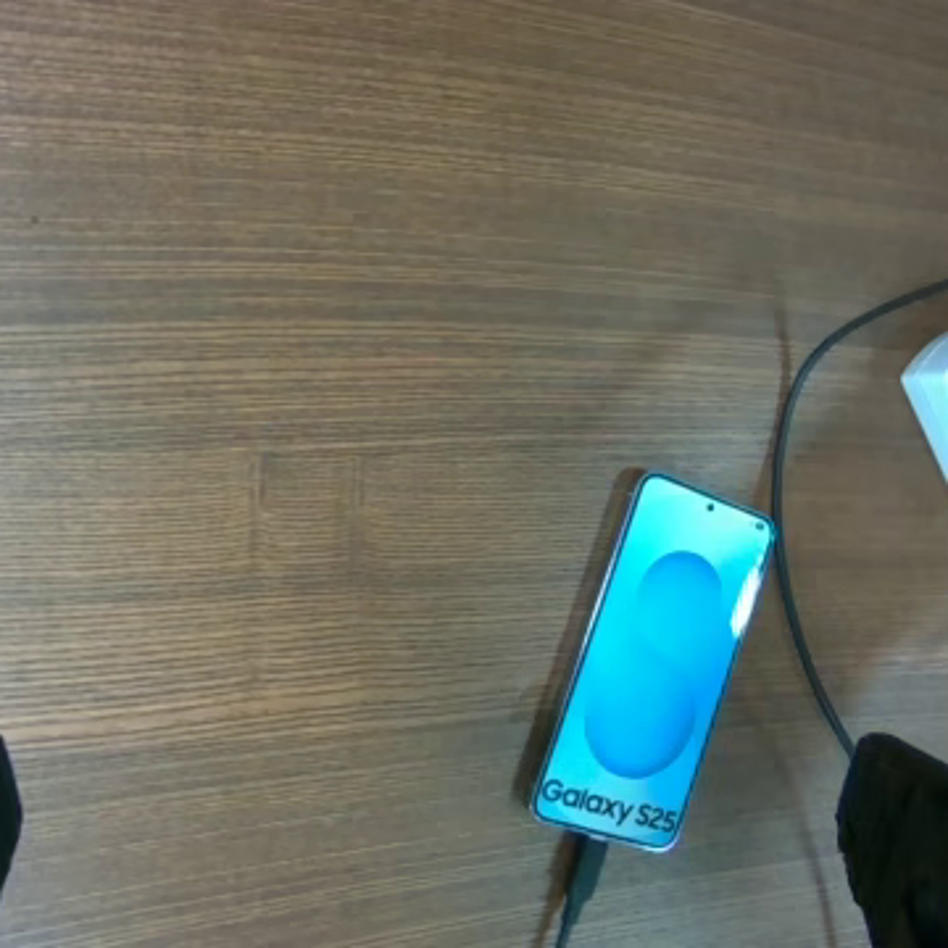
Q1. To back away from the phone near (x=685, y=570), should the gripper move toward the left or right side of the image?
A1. left

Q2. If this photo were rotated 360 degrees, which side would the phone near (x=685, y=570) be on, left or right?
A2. right

